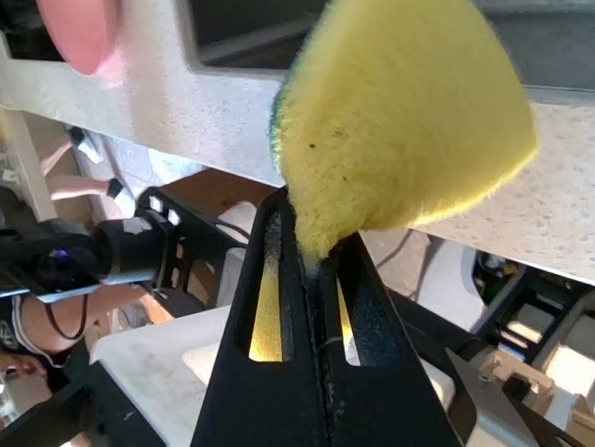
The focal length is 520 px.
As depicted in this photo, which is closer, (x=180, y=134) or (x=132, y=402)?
(x=132, y=402)

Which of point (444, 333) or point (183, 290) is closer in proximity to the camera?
point (444, 333)

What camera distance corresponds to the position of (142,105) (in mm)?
609

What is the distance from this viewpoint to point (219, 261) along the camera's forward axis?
0.628 meters

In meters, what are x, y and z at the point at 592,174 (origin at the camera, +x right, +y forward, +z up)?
(0.150, 0.273, 0.025)

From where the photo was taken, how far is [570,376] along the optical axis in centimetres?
116.8

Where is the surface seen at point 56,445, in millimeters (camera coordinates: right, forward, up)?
(-163, 330, -150)

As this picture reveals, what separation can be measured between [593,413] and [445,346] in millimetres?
716

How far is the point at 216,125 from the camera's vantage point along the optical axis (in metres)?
0.507

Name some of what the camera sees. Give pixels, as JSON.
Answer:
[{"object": "sponge", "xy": [403, 123]}]

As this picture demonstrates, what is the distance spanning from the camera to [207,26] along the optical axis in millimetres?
514

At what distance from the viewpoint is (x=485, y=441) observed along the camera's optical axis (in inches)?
15.93

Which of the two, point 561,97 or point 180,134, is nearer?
point 561,97

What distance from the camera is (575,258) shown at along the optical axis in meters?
0.296

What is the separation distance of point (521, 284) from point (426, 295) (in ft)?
0.954

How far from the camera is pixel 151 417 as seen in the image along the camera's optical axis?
30.7 cm

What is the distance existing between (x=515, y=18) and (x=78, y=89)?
1.933 feet

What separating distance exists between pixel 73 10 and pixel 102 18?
81 millimetres
